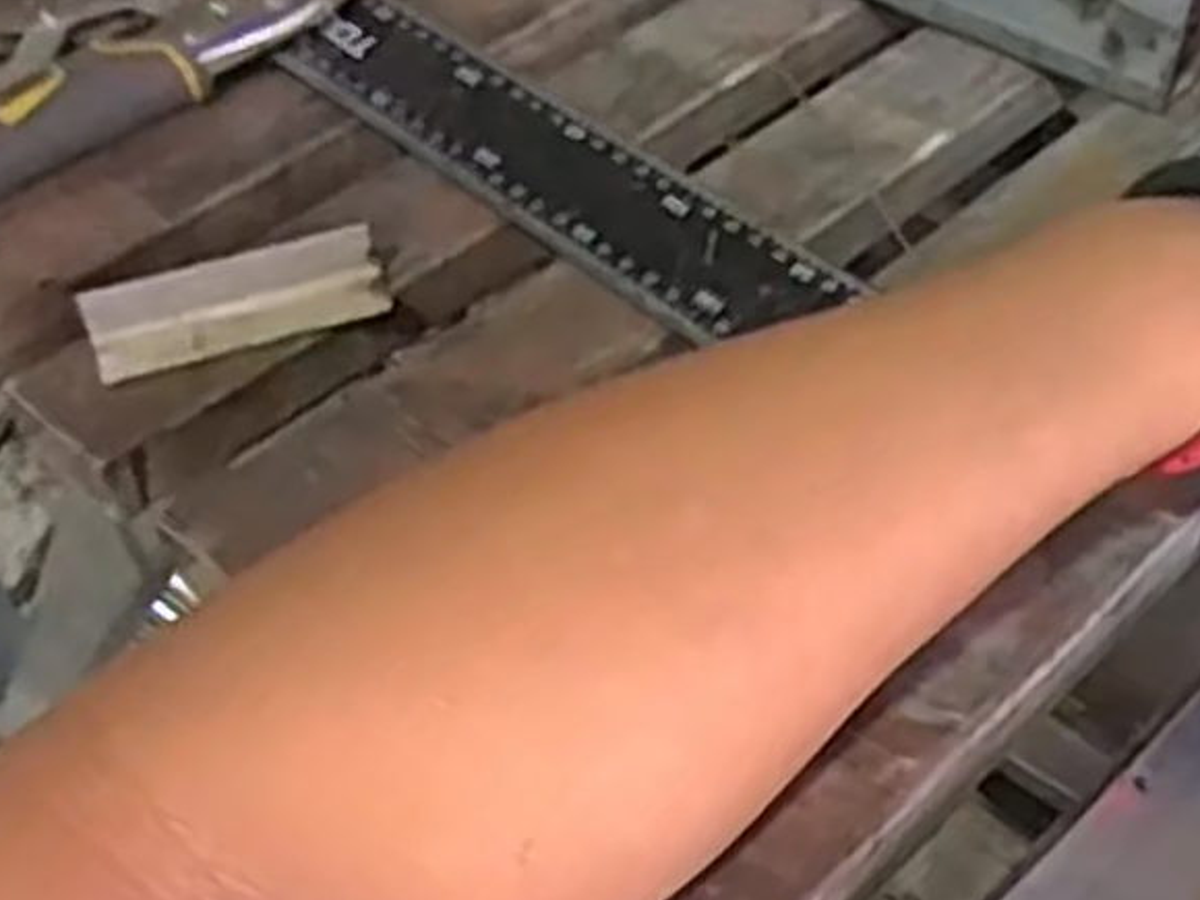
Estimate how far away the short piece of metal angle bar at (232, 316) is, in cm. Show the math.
Edges: (89, 340), (381, 264)
Real size ~ 8.8 cm
Size in pixels = sqrt((381 - 89)**2 + (340 - 264)**2) = 302 px
Focal length ~ 1610 px
Depth = focal length * real size / size in pixels = 1610 * 8.8 / 302 = 46.9 cm
